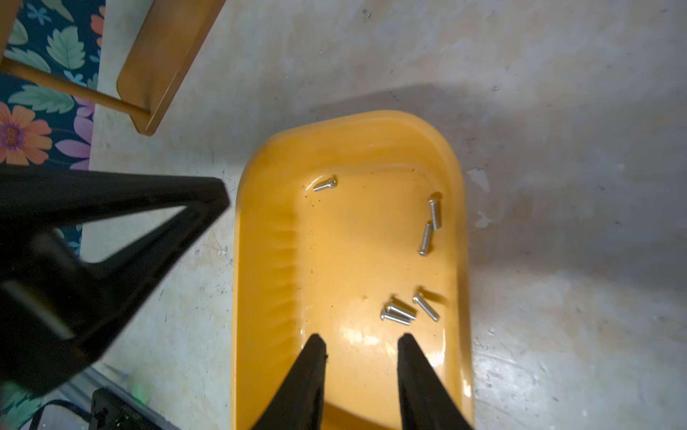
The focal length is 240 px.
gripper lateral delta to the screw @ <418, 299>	5.3 centimeters right
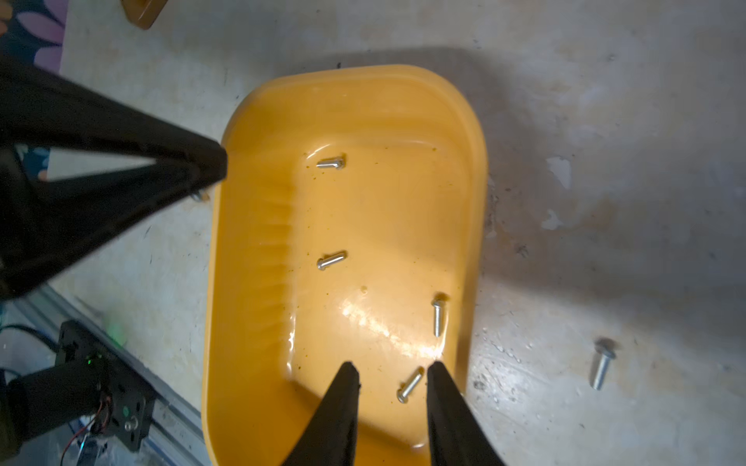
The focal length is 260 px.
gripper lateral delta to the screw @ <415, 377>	2.6 centimeters right
